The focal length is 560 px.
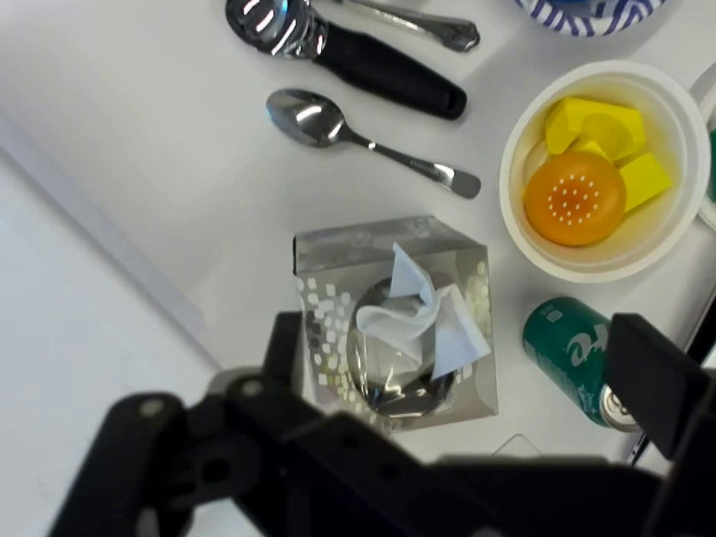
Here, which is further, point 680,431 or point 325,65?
point 325,65

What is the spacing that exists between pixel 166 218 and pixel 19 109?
0.413 feet

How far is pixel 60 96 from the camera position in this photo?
1.311 ft

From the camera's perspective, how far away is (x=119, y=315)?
324 mm

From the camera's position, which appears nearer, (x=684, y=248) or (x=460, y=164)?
(x=460, y=164)

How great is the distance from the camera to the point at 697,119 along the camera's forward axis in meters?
0.404

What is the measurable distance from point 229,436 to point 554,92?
0.353 metres

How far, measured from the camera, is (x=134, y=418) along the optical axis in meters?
0.102

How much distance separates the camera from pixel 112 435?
9.9cm

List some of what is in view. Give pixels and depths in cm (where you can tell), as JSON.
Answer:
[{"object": "box", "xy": [390, 256]}, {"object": "black-handled scoop", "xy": [390, 69], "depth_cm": 40.5}]

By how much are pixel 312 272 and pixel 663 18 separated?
0.348 meters

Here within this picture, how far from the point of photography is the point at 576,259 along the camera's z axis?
43.6 cm

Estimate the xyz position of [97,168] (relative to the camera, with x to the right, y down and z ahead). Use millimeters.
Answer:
(-194, -75, 415)

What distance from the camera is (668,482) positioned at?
0.081 meters

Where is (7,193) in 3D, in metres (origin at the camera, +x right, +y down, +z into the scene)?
(-0.184, -0.039, 0.291)

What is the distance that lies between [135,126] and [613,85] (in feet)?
1.138

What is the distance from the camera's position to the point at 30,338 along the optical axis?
340 mm

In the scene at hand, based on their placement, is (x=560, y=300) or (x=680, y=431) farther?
(x=560, y=300)
